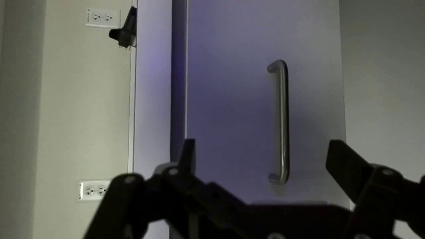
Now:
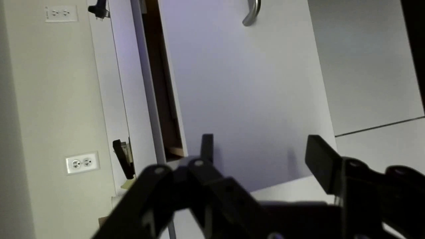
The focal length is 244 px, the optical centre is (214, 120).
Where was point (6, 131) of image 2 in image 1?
[22, 142]
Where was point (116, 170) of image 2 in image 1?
hidden
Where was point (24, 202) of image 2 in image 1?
[27, 226]
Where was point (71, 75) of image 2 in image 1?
[102, 87]
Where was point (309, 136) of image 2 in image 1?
on the gripper
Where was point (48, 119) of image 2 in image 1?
[69, 135]
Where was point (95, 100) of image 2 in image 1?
[123, 119]
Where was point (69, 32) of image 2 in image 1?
[108, 39]
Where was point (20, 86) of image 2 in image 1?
[46, 94]
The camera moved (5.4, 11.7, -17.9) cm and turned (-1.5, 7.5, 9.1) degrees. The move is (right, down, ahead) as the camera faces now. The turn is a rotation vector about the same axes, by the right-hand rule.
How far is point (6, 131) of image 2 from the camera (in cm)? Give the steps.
Same point in image 1: (22, 142)
Lens distortion: small
Corrected for the turn = (22, 142) rotated by (1.5, -7.5, -9.1) degrees = (-28, 174)
Parallax in y = 174 - 131 = 43 px
Pixels from centre = 174 - 120 = 54 px
Depth = (focal length · move down - pixels from centre · move ahead) / parallax = (244 · 11.7 - 54 · (-17.9)) / 43 = (2854.8 - (-966.6)) / 43 = 3821.4 / 43 = 88.9 cm
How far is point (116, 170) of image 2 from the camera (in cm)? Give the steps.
Same point in image 1: hidden, so can't triangulate
Depth by eye ≈ 98.7 cm
